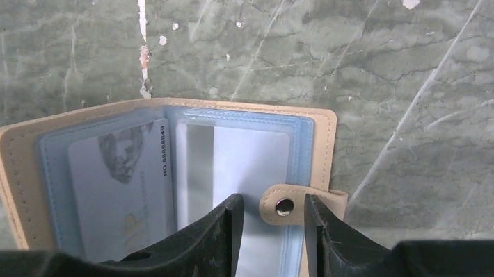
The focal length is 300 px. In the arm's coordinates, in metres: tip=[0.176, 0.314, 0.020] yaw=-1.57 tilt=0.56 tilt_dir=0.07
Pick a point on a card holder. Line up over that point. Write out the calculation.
Card holder: at (14, 141)
Where the gripper would land: (274, 198)
Offset right in the image ≈ -0.066 m
Offset up in the image ≈ 0.045 m
Image right, in the arm's axes = (cos(yaw), sin(yaw)) = (cos(-1.57), sin(-1.57)) = (0.001, -1.000)
Image up, in the arm's axes = (-sin(yaw), cos(yaw)) = (1.000, 0.001)
Move = offset right × image right + offset up × image up = -0.066 × (0.001, -1.000) + 0.045 × (1.000, 0.001) = (0.045, 0.066) m
New position = tip + move = (0.176, 0.314) + (0.045, 0.066) = (0.221, 0.380) m
Distance to move = √(0.045² + 0.066²) = 0.080 m
Already lined up (within 0.02 m)? 0.080 ≥ 0.02, so no
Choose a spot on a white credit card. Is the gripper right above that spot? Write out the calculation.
White credit card: at (118, 160)
Where the gripper would land: (274, 198)
Offset right in the image ≈ -0.059 m
Offset up in the image ≈ 0.030 m
Image right, in the arm's axes = (cos(yaw), sin(yaw)) = (cos(-1.57), sin(-1.57)) = (0.001, -1.000)
Image up, in the arm's axes = (-sin(yaw), cos(yaw)) = (1.000, 0.001)
Move = offset right × image right + offset up × image up = -0.059 × (0.001, -1.000) + 0.030 × (1.000, 0.001) = (0.030, 0.059) m
New position = tip + move = (0.176, 0.314) + (0.030, 0.059) = (0.206, 0.373) m
Distance to move = √(0.030² + 0.059²) = 0.066 m
Lined up (within 0.02 m)? 0.066 ≥ 0.02, so no
